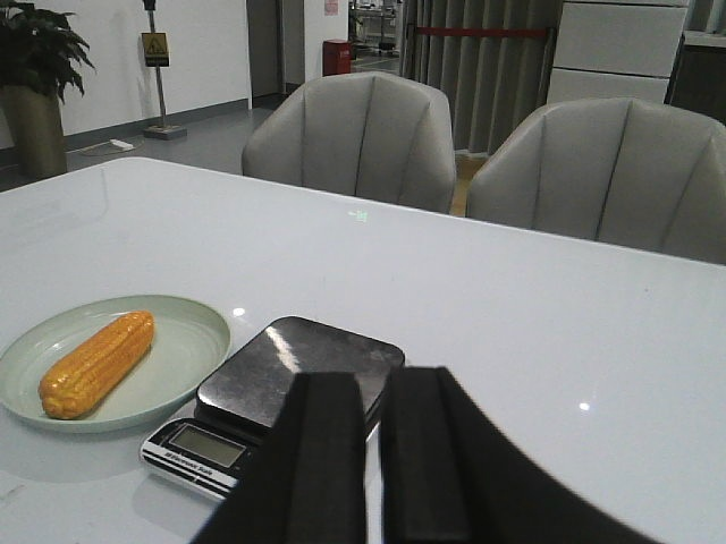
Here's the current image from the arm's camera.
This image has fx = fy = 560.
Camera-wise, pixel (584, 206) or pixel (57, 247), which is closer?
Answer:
Pixel (57, 247)
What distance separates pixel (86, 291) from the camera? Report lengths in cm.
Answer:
65.3cm
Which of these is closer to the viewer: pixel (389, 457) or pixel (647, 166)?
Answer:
Pixel (389, 457)
